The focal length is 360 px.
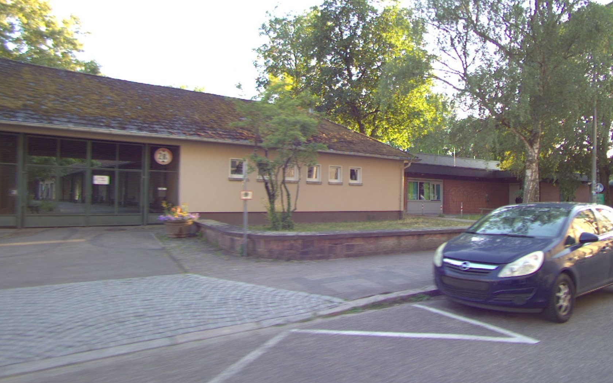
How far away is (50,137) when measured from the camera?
45.7ft

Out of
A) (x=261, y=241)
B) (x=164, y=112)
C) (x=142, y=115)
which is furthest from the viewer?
(x=164, y=112)

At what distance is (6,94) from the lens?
11.9m

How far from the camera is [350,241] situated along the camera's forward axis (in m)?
8.30

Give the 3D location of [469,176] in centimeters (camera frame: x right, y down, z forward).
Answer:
(1477, -129, 3217)

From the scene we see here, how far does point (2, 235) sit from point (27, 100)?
482 centimetres

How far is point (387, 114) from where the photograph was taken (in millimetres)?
26808

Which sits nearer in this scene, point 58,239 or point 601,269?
point 601,269

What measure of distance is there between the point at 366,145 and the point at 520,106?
832cm

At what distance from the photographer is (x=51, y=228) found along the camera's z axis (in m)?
11.1

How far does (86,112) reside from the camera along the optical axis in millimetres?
12482

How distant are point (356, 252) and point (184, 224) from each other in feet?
17.1

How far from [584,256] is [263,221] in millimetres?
11815

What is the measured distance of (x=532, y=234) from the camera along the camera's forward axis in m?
4.75

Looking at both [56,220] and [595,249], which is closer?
[595,249]

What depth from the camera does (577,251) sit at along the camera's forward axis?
4746 mm

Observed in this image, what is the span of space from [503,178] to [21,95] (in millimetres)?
36968

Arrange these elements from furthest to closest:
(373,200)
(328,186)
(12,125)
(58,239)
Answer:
(373,200) → (328,186) → (12,125) → (58,239)

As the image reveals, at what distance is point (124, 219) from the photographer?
42.8 ft

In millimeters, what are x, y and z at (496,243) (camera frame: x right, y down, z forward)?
(2484, 658, 4637)

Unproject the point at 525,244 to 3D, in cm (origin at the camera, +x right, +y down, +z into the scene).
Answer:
(282, 65, 455)

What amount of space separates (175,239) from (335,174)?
31.1 ft

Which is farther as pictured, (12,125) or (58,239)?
(12,125)
